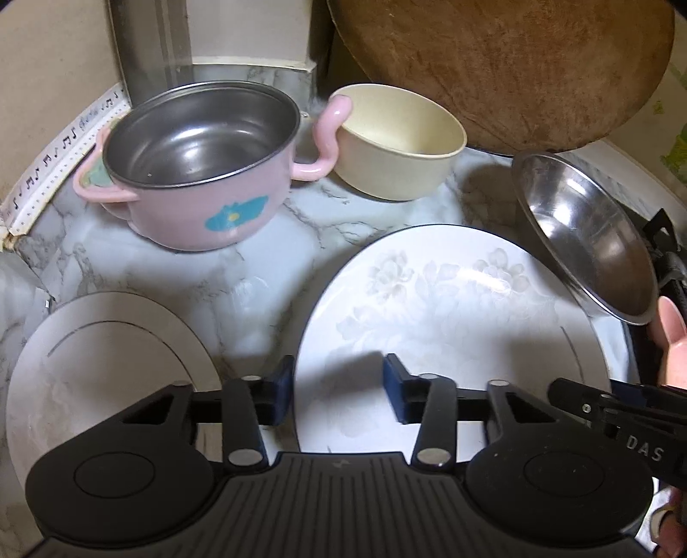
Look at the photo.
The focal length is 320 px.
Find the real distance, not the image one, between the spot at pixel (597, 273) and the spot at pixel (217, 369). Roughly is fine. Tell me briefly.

It comes to 35 cm.

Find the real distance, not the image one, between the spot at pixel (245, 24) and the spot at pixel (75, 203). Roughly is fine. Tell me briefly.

It comes to 22 cm.

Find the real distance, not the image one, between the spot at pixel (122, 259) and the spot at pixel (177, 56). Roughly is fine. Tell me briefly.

It comes to 20 cm.

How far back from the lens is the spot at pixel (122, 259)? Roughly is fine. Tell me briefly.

It's about 19 cm away.

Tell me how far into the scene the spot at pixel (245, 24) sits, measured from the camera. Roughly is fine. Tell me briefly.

It's 22 cm away.

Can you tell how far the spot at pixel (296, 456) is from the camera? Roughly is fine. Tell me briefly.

Its depth is about 6 cm.

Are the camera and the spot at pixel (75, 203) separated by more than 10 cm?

yes

